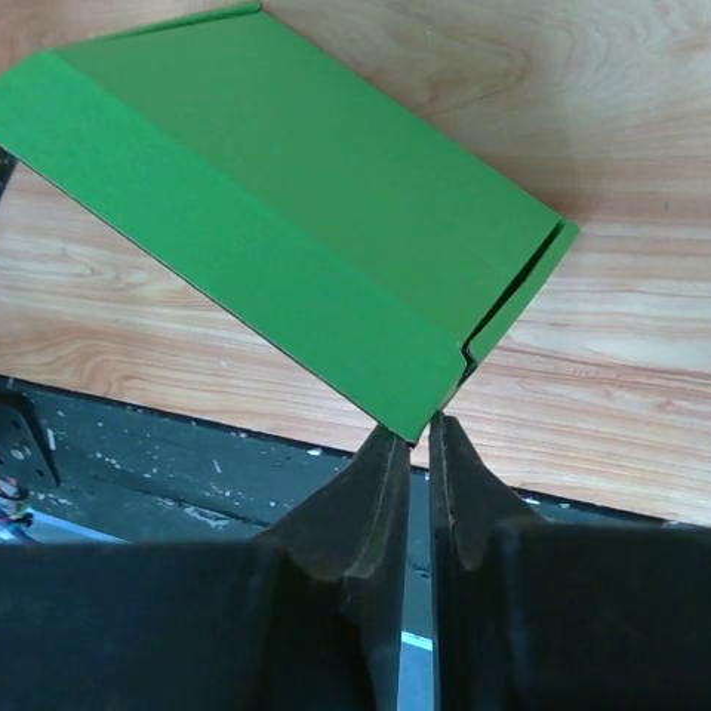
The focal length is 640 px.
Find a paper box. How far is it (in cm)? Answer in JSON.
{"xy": [255, 166], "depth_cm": 14.5}
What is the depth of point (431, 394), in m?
0.128
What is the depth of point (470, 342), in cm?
13.8
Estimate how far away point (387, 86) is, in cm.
20.2
